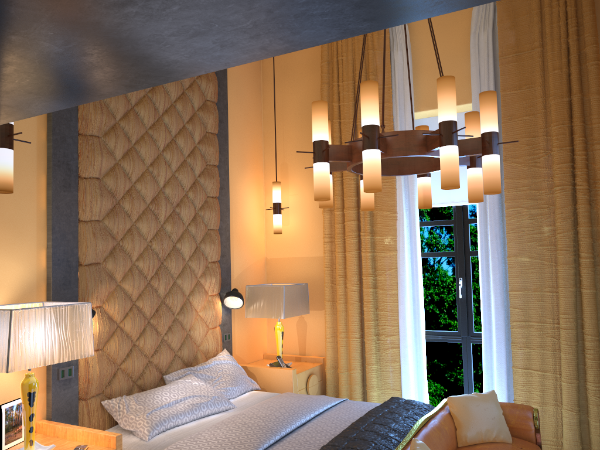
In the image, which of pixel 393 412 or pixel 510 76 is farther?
pixel 510 76

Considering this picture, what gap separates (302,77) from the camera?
5441mm

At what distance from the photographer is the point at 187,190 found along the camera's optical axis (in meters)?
4.40

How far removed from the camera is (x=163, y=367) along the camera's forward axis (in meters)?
4.03

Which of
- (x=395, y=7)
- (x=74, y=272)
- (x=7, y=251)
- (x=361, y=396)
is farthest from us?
(x=361, y=396)

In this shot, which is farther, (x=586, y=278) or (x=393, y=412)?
(x=586, y=278)

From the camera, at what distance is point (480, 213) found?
4438 millimetres

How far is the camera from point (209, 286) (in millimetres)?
4574

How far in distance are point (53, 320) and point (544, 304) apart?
3.55m

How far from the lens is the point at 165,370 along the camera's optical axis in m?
4.06

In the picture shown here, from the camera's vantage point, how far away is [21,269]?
10.3ft

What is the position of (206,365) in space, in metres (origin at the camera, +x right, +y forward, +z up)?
(-0.77, 4.27, -1.07)

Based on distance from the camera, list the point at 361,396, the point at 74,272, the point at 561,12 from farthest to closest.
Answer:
1. the point at 361,396
2. the point at 561,12
3. the point at 74,272

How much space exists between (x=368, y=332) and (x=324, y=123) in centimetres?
252

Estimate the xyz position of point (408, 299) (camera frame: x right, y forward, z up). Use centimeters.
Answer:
(98, 467, -57)

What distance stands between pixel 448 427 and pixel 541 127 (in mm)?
2479

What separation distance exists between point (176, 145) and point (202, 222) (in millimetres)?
702

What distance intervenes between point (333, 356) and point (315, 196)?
8.54ft

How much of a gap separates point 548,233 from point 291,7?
373cm

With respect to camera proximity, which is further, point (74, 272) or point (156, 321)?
point (156, 321)

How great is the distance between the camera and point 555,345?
4.10m

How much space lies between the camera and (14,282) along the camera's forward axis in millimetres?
3097

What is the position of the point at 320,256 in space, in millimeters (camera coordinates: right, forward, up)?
(205, 5262, -207)
